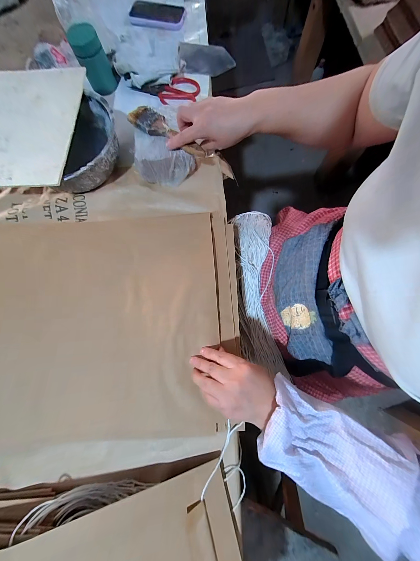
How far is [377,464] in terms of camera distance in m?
0.20

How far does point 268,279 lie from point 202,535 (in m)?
0.41

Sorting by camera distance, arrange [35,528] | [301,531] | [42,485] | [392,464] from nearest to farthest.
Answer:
[392,464]
[35,528]
[42,485]
[301,531]

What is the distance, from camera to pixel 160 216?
1.242 feet

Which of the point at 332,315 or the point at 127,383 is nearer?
the point at 332,315

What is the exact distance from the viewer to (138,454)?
302mm

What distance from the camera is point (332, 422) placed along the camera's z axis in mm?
231

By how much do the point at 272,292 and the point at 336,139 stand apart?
0.946 feet

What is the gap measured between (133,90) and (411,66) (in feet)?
1.87

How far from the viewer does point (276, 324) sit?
372mm

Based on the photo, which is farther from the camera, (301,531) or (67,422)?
(301,531)

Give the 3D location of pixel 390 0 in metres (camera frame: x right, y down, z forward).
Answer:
(0.630, -0.974, 0.658)

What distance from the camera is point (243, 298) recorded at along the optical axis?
451 mm

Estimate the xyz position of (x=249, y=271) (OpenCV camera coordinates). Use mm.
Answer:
(89, -20, 428)

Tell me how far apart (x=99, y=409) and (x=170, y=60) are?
74.5cm

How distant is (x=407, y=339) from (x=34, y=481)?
54.9 centimetres

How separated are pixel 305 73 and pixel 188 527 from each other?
5.913 feet

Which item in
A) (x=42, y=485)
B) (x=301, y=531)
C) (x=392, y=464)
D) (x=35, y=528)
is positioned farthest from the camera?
(x=301, y=531)

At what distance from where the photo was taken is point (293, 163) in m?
1.04

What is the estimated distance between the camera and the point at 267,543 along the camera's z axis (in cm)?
45.7

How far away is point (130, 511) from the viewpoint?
25.3 cm

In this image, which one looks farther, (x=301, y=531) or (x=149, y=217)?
(x=301, y=531)

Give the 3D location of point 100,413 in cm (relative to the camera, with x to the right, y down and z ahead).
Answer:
(-16.5, 20.1, 28.5)
